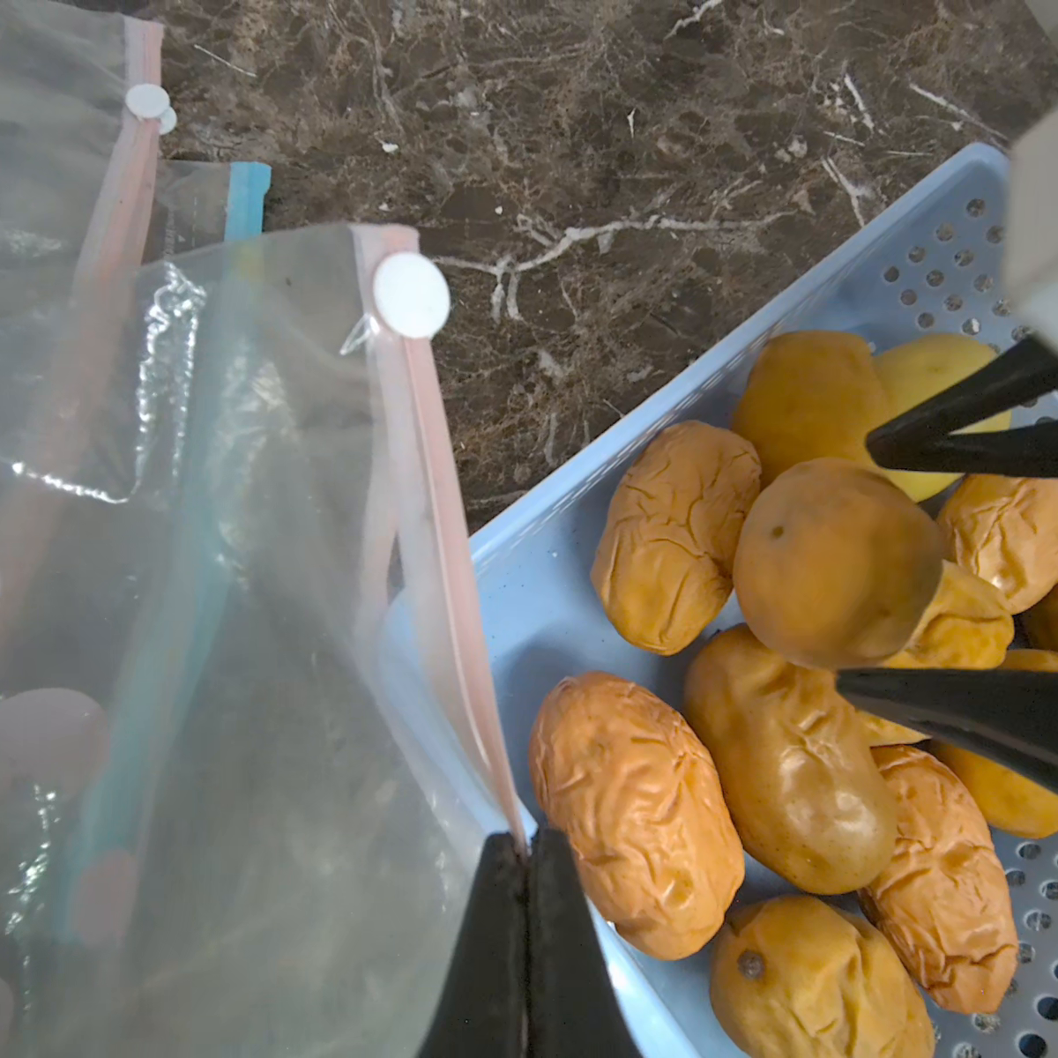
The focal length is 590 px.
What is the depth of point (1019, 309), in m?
0.070
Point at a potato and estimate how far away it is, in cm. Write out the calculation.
Location: (686, 494)
Edge pixels: (642, 648), (705, 424)
Span in the image = √((705 - 642)² + (648 - 424)²) = 233 px
True span ≈ 8.4 cm
Distance = focal length · true span / span in the image = 590 · 8.4 / 233 = 21.3 cm
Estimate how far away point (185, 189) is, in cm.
24.1
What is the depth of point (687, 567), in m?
0.210
